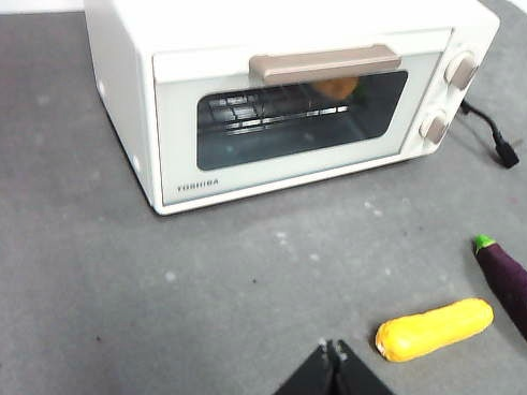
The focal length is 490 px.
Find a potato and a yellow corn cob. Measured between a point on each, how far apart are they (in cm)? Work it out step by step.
Potato: pixel (335, 88), depth ~ 46.8 cm
Yellow corn cob: pixel (433, 330), depth ~ 45.2 cm
Offset in the image plane ~ 24.7 cm
Depth offset = 46.8 - 45.2 = 1.6 cm
Total distance = sqrt(offset in the image plane**2 + depth offset**2) = sqrt(24.7**2 + 1.6**2) = 24.8 cm
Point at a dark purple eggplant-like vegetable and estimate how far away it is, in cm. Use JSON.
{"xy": [526, 297], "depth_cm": 51.2}
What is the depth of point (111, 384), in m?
0.397
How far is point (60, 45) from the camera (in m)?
0.644
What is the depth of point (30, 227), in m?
0.468
